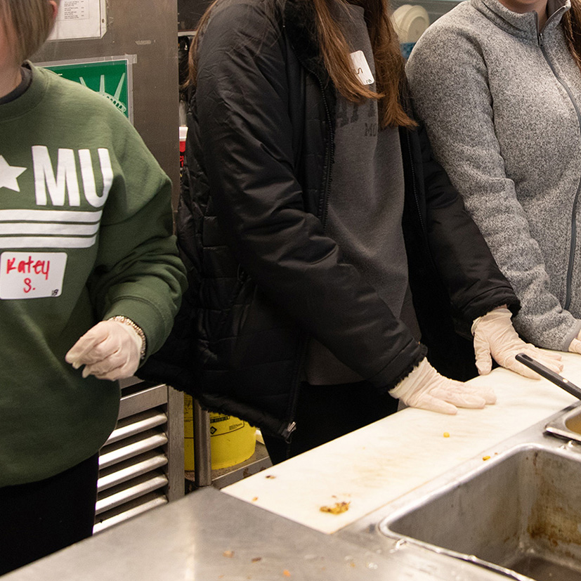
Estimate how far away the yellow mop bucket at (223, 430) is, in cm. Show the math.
Edge pixels: (183, 434), (256, 434)
True span ≈ 20.7 cm
Span in the image = 256 - 183 = 73 px
Focal length ≈ 1170 px
Depth = focal length × true span / span in the image = 1170 × 20.7 / 73 = 331.8 cm
